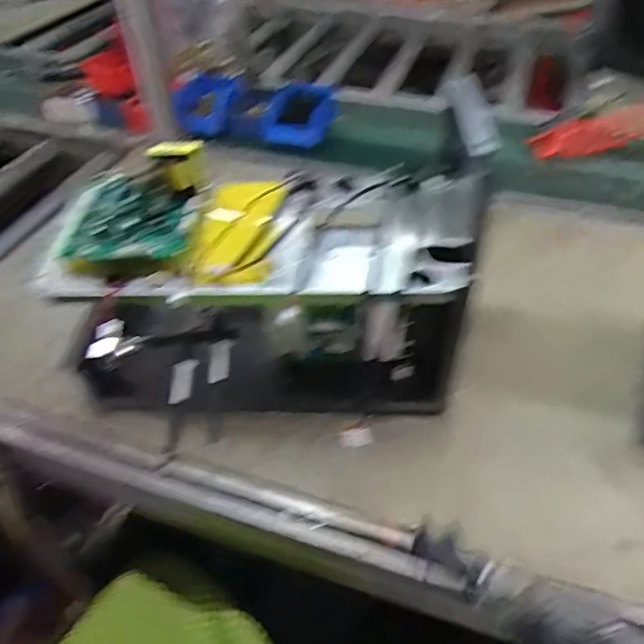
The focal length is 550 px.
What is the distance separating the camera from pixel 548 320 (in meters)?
0.75

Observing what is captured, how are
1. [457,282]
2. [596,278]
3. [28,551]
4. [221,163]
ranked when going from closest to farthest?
1. [457,282]
2. [28,551]
3. [596,278]
4. [221,163]

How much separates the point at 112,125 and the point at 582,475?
1037 millimetres

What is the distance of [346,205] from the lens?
59.1 cm

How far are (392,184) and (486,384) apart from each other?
1.047 ft

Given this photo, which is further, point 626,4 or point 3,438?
point 626,4

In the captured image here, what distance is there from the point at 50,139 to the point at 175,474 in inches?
32.64

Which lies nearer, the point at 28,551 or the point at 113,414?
the point at 113,414

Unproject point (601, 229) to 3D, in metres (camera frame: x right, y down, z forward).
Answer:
(0.450, -0.148, 0.892)

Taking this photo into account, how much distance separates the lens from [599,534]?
0.55 meters

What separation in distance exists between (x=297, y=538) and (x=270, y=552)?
0.04 metres

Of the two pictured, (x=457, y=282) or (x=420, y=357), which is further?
(x=420, y=357)

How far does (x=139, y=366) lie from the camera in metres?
0.65

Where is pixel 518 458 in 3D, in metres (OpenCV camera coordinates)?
(0.212, 0.148, 0.598)

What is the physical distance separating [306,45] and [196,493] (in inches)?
56.66

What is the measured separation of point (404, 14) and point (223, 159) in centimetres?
106.0

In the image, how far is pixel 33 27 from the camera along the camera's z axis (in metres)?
1.64

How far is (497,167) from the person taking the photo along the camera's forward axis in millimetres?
927

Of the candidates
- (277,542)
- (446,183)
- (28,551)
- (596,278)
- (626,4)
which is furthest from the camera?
(626,4)

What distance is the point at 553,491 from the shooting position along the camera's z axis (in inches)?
22.84

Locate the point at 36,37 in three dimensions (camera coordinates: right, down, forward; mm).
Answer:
(-857, -855, 1666)

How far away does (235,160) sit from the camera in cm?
104.3

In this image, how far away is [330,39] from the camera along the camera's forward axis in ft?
5.55
